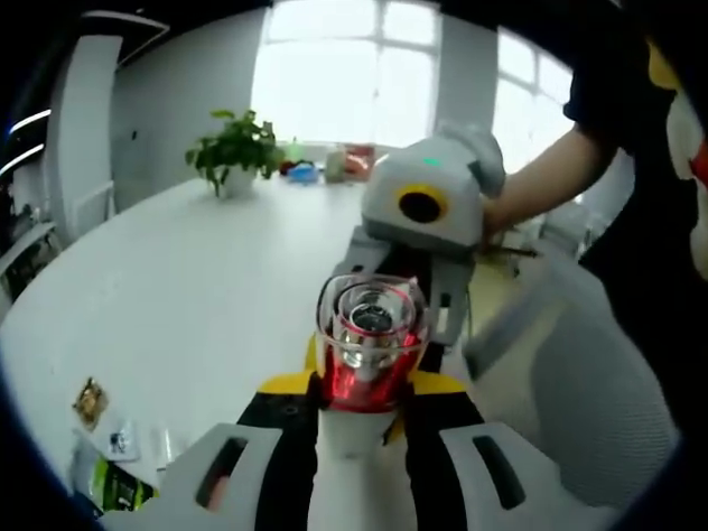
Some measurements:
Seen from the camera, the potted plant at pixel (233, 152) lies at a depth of 65.6 centimeters.
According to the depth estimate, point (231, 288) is 33.8 centimeters from the camera.
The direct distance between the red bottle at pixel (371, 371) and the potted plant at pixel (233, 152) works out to 81.6 centimeters.
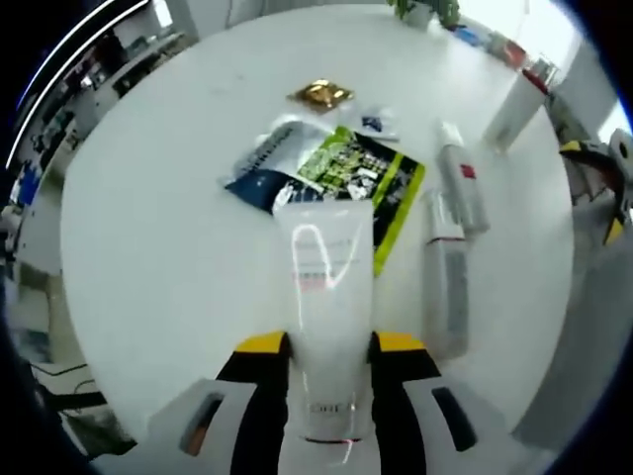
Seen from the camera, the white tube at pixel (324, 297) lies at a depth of 10.8 centimeters.
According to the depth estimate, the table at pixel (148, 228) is 16.6 centimeters from the camera.
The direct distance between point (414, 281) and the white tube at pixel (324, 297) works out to 7.8 centimeters.
